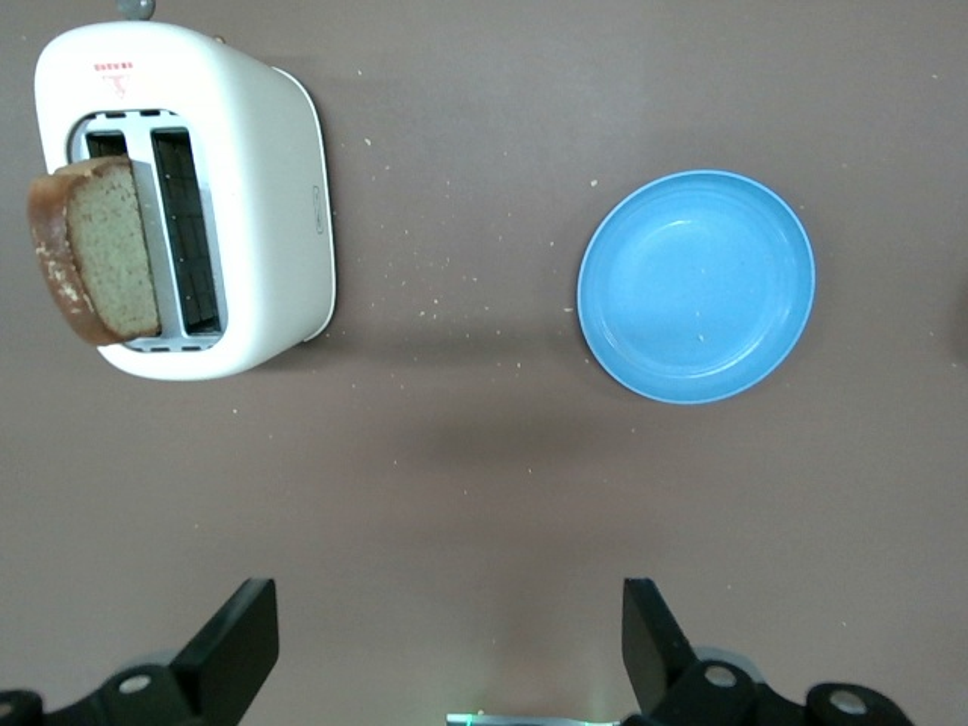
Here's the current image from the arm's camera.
Q1. Would the hand remain short of the toaster following a 10 centimetres forward move along its axis? Return a boolean.
A1. True

Q2. Distance from the jaw tips to the blue plate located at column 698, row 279 along the approach axis?
A2. Close to 35.7 centimetres.

Q3. Is the blue plate to your left, gripper-wise? Return a boolean.
A3. False

Q4. The toaster is to the right of the end effector, true? Return a boolean.
A4. False

